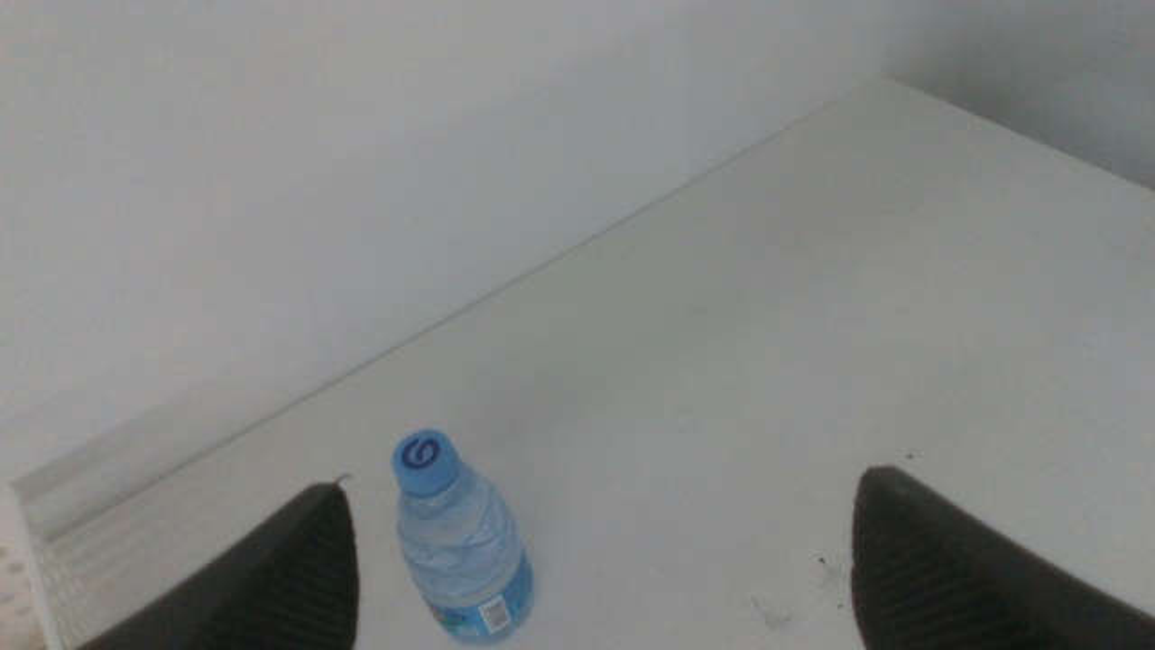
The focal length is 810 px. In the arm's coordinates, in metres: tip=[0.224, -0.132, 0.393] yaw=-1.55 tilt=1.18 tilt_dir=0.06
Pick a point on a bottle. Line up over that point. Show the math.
Bottle: at (466, 560)
Where the gripper would land: below the image
Error right in the image ≈ -0.100 m
Error up in the image ≈ 0.163 m
Image right, in the arm's axes = (cos(yaw), sin(yaw)) = (cos(-1.55), sin(-1.55)) = (0.021, -1.000)
Image up, in the arm's axes = (-sin(yaw), cos(yaw)) = (1.000, 0.021)
Move = error right × image right + error up × image up = -0.100 × (0.021, -1.000) + 0.163 × (1.000, 0.021) = (0.161, 0.103) m
New position = tip + move = (0.224, -0.132) + (0.161, 0.103) = (0.385, -0.029) m
Distance to move = √(0.161² + 0.103²) = 0.191 m
Lined up to begin with (within 0.02 m)? 0.191 ≥ 0.02, so no
